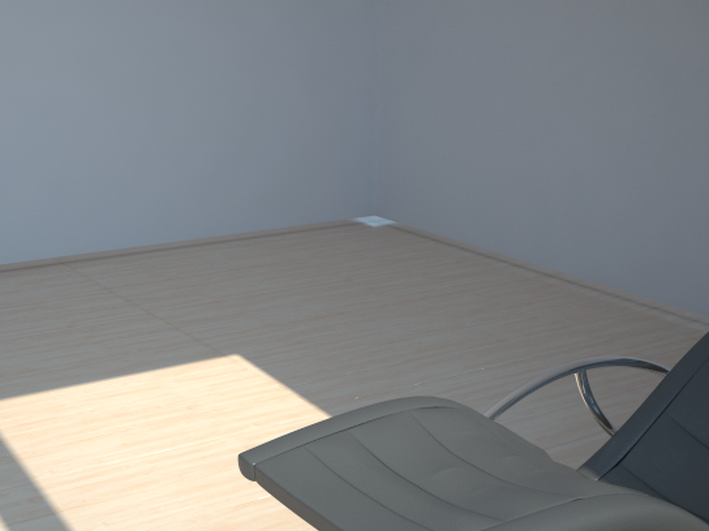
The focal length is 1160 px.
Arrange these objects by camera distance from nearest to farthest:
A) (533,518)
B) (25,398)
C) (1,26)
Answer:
(533,518), (25,398), (1,26)

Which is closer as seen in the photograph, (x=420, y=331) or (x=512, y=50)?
(x=420, y=331)

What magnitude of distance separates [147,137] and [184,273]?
91 cm

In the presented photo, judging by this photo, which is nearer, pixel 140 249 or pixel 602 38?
pixel 602 38

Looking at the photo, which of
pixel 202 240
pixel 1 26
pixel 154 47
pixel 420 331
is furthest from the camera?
pixel 202 240

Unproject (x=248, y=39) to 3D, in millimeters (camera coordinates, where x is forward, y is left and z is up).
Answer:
(7109, 659, 1407)

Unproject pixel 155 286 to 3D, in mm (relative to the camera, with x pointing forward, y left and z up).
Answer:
(6269, 1086, -119)

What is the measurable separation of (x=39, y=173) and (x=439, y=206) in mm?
2542

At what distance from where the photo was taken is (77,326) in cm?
556

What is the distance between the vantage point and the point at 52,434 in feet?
14.1

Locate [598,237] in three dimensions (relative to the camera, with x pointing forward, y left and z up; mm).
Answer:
(6429, -1324, 157)

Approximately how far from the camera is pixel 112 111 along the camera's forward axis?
21.9 ft

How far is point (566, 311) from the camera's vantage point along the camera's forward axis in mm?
6080

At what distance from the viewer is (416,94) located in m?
7.49

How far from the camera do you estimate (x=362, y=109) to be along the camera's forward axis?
7761mm

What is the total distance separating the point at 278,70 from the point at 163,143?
918 mm

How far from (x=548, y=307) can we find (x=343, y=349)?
1316 mm

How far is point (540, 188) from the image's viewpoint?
6.73m

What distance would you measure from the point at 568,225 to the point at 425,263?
34.6 inches

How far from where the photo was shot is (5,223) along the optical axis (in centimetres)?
643

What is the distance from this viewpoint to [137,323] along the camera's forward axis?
564cm

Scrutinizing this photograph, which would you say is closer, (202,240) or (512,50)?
(512,50)

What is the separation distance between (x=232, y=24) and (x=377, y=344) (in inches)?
101
